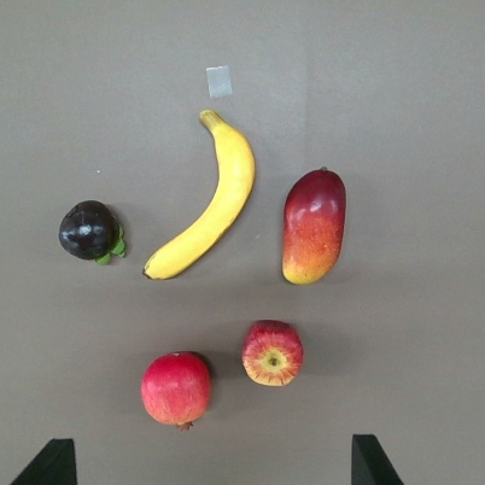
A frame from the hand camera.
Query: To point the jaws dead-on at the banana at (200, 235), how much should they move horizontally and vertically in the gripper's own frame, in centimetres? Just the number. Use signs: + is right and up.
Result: -3.8, 7.0
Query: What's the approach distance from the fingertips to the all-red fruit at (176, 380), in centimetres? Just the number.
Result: 32.3
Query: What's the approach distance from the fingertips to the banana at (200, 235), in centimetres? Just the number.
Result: 33.5
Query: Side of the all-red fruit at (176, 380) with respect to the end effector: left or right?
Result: left
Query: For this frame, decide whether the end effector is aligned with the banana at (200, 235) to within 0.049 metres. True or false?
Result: false
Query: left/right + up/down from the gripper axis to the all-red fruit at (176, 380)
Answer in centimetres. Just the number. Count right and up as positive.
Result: -6.4, -8.3
